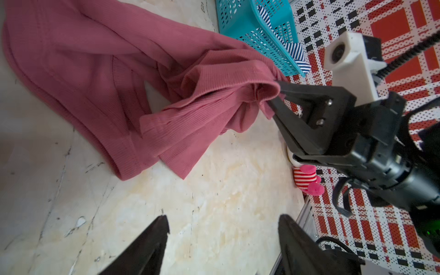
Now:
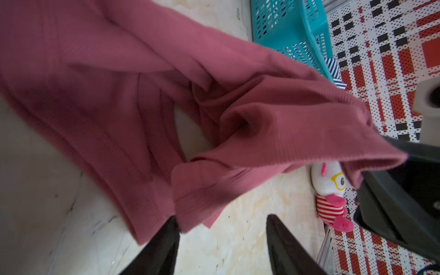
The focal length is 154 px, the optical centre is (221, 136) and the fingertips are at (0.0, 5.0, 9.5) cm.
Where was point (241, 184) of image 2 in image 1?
[188, 121]
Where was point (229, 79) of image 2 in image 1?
[183, 56]
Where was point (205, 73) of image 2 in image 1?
[165, 54]
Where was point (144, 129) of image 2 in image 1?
[121, 100]
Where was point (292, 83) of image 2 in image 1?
[226, 52]
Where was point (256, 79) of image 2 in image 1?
[204, 54]
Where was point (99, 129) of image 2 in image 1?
[84, 98]
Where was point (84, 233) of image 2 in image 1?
[80, 171]
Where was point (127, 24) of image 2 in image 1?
[97, 17]
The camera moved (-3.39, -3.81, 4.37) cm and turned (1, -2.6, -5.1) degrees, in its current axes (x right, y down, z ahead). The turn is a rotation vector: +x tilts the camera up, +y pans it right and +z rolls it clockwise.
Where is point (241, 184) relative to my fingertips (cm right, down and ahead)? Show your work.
In image 1: (188, 121)
Lens distortion: small
Corrected for the turn = (188, 121) rotated by (-1, 2.6, 5.1) degrees = (197, 121)
Disparity in y = 121 - 184 = -63 px
Pixels from centre = 121 - 136 = -15 px
Depth = (focal length · move down - pixels from centre · move ahead) / disparity = (154 · (-3.81) - (-15) · 4.37) / (-63) = (-586.74 - (-65.55)) / (-63) = -521.19 / (-63) = 8.3 cm
Right of the camera ≈ 1.1 cm
Down from the camera ≈ 2.4 cm
From the fingertips = (right, down, depth) - fingertips = (1.1, 2.4, 8.3) - (0.0, 5.0, 9.5) = (1.1, -2.6, -1.2) cm
Between the fingers? no
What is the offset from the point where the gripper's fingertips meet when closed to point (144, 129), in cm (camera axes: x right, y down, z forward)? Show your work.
In image 1: (121, 100)
Lens distortion: small, but non-square pixels can throw off triangulation
Depth ≈ 13.1 cm
Right of the camera = (x - centre x) · depth / focal length = (144 - 221) · 13.1 / 154 = -6.5 cm
Down from the camera = (y - centre y) · depth / focal length = (129 - 136) · 13.1 / 154 = -0.6 cm
From the fingertips = (right, down, depth) - fingertips = (-6.5, -0.6, 13.1) - (0.0, 5.0, 9.5) = (-6.5, -5.6, 3.6) cm
Between the fingers? no
